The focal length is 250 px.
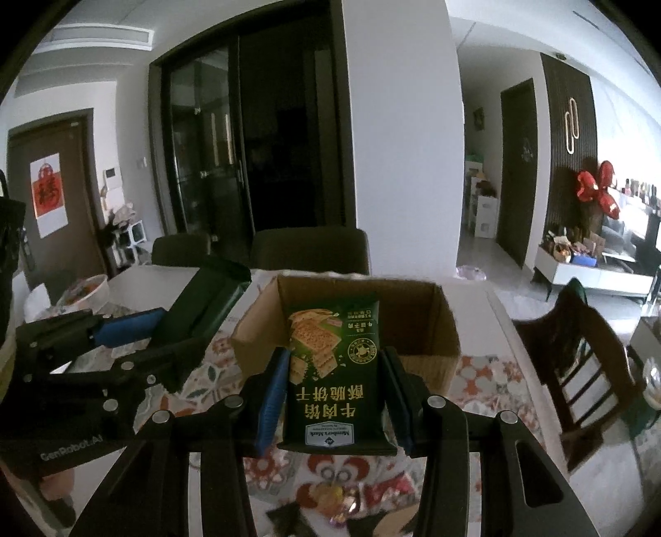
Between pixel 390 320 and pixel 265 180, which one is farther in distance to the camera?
pixel 265 180

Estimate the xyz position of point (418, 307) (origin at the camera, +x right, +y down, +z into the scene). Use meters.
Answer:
(0.117, 0.032, 0.343)

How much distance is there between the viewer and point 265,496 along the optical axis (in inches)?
8.31

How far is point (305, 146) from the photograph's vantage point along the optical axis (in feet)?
4.679

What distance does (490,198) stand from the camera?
278.9cm

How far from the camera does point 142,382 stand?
0.274 ft

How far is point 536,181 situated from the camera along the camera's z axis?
5.795 ft

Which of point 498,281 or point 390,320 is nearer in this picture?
point 390,320

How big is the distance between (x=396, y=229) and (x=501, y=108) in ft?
9.208

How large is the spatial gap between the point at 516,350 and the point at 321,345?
1.455 ft

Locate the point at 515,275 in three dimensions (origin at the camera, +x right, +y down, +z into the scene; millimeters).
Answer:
(1848, -89, 2129)

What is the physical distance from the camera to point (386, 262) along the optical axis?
1.482 m

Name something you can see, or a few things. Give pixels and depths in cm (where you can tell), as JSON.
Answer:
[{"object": "bowl", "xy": [87, 288]}, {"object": "green cracker packet", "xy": [335, 363], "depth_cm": 10.9}, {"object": "wooden chair", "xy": [579, 371]}]

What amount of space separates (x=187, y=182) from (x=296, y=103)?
1.013 m

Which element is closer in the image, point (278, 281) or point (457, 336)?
point (457, 336)

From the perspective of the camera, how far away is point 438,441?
0.056 metres

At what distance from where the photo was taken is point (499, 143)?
2.490m

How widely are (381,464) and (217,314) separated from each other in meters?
0.260
